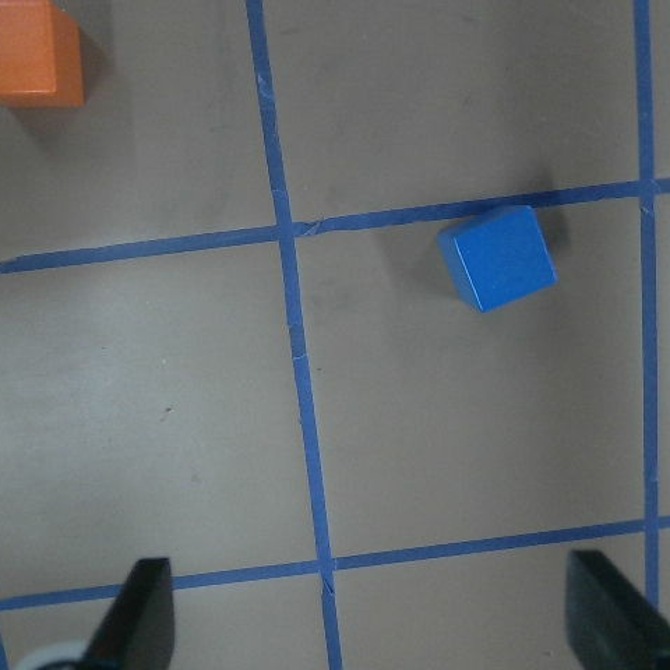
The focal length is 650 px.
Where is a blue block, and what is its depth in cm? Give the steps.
Location: (499, 258)
Edge pixels: (452, 276), (543, 239)
Apparent size = √((543 - 452)² + (276 - 239)²) = 98 px
Actual size ≈ 5.8 cm
Depth = focal length × actual size / apparent size = 650 × 5.8 / 98 = 38.5 cm
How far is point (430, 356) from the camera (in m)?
0.441
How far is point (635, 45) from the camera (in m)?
0.405
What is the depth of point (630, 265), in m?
0.432
